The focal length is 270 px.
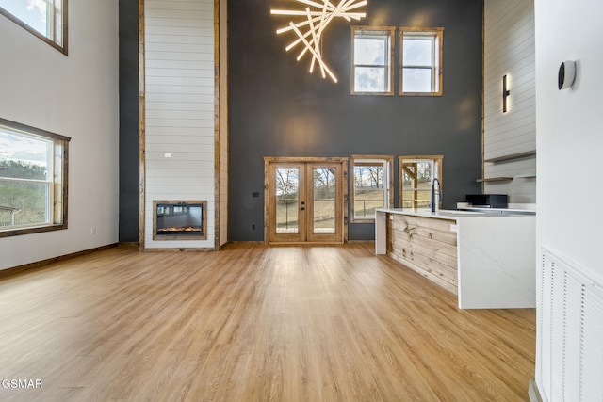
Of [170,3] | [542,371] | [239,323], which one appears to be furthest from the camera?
[170,3]

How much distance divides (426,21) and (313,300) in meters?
7.33

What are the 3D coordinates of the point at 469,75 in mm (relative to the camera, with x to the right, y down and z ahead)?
(4180, -3115, 6727)

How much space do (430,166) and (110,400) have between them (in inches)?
281

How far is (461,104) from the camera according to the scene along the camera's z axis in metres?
6.73

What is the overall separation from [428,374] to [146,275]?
3.74m

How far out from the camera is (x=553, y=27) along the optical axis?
1.32 metres

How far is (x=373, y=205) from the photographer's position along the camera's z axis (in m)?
6.79

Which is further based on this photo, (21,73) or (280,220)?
(280,220)

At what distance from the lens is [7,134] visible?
3.95 metres

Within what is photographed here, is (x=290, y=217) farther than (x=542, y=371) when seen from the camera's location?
Yes

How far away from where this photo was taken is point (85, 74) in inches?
211

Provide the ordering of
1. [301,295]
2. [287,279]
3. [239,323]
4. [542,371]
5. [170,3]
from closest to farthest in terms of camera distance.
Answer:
[542,371], [239,323], [301,295], [287,279], [170,3]

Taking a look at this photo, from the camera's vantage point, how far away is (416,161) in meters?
6.80

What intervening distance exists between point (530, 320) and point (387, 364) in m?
1.64

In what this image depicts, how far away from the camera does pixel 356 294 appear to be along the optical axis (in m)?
3.07

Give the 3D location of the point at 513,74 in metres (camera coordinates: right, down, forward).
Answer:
(4.52, -2.69, 5.76)

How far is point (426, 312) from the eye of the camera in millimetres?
2584

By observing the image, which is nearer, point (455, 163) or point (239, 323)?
point (239, 323)

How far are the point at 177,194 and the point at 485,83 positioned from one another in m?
7.69

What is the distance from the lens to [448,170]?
22.0ft

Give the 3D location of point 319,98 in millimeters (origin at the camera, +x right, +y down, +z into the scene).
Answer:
(451, -2520, 6641)

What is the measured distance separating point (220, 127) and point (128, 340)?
4.80 meters
